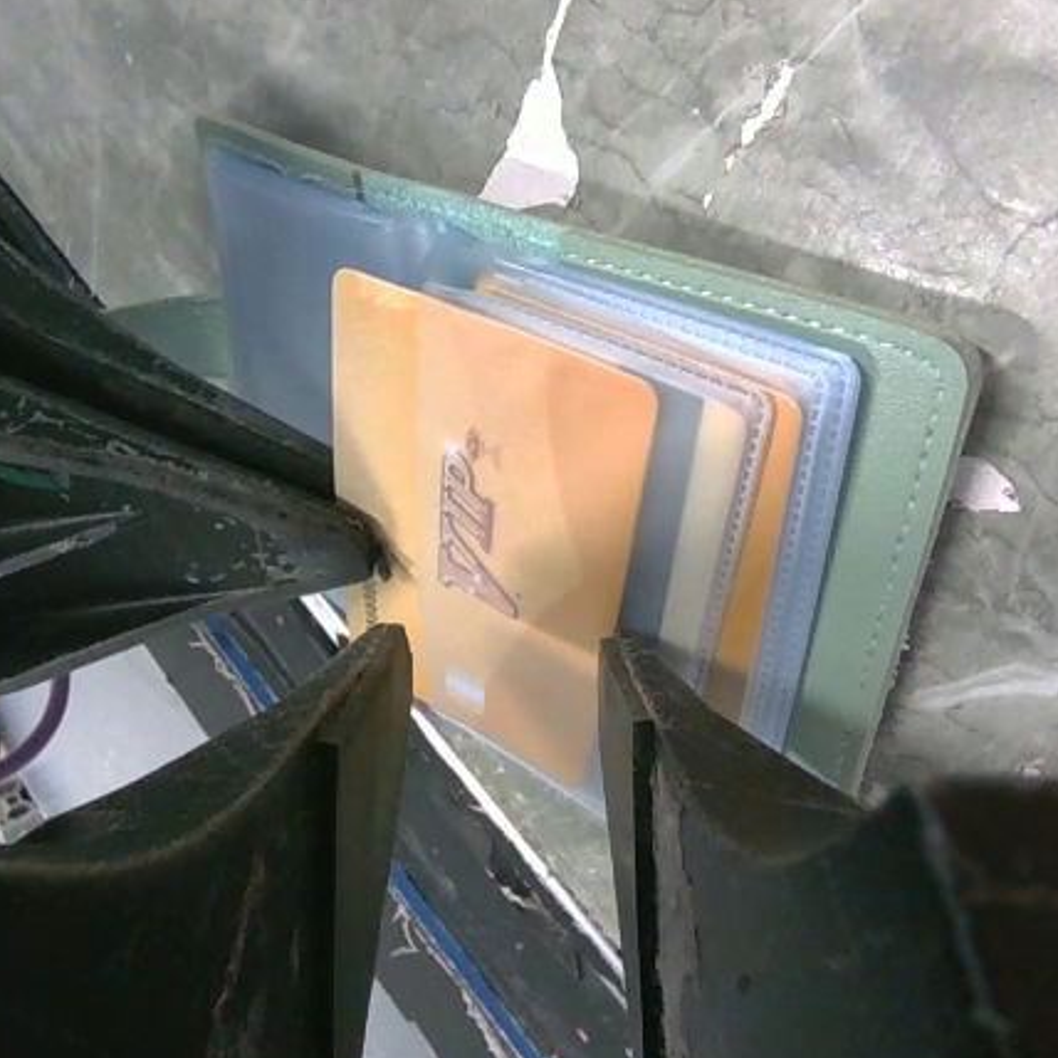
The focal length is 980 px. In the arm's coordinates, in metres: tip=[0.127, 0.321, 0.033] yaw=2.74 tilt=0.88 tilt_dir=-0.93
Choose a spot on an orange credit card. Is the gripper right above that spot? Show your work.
Orange credit card: pixel (500, 510)
Where the gripper would land: (565, 614)
Gap right in the image ≈ -0.011 m
Gap up in the image ≈ 0.016 m
Image right, in the arm's axes = (cos(yaw), sin(yaw)) = (cos(2.74), sin(2.74)) = (-0.920, 0.391)
Image up, in the arm's axes = (-sin(yaw), cos(yaw)) = (-0.391, -0.920)
Move = gap right · image right + gap up · image up = -0.011 · (-0.920, 0.391) + 0.016 · (-0.391, -0.920) = (0.004, -0.019) m
New position = tip + move = (0.127, 0.321) + (0.004, -0.019) = (0.131, 0.302) m
Length of the move = √(0.004² + (-0.019)²) = 0.019 m
Lined up (within 0.02 m)? 0.019 < 0.02, so yes
